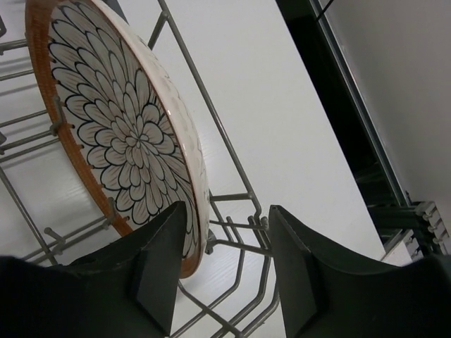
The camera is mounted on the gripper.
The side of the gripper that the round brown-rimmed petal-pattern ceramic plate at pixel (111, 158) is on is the left.
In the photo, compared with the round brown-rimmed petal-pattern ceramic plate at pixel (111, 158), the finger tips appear lower.
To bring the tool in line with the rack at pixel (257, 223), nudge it right.
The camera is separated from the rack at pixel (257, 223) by 24.0 cm.
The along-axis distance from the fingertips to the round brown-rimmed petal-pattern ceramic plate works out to 10.0 cm.
